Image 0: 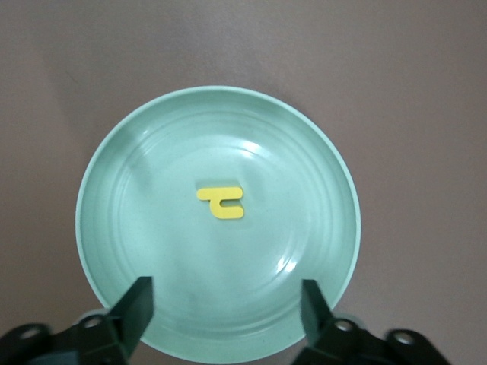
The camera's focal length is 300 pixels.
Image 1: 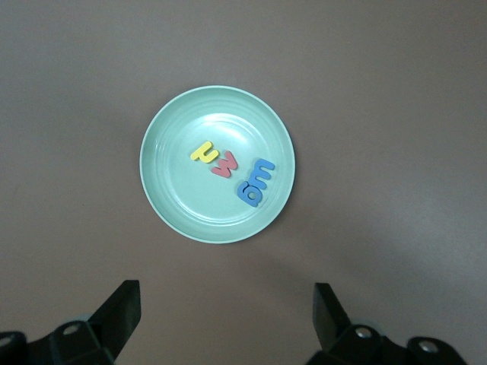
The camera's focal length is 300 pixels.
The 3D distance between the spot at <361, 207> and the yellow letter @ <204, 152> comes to 21.7 cm.
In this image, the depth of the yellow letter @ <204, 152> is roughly 39.0 cm.
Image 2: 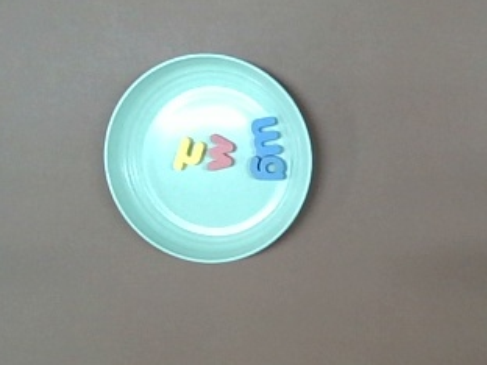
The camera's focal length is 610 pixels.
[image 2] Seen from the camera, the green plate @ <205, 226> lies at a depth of 61.7 cm.
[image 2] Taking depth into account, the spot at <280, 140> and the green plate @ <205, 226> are 11.4 cm apart.
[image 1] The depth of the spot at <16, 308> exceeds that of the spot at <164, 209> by 6.3 cm.
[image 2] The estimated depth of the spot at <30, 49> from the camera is 63.9 cm.
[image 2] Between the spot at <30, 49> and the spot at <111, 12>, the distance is 9.0 cm.
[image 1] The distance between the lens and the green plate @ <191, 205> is 40.1 cm.
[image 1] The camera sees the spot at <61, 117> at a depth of 41.7 cm.
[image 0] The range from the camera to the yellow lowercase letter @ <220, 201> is 22.1 cm.
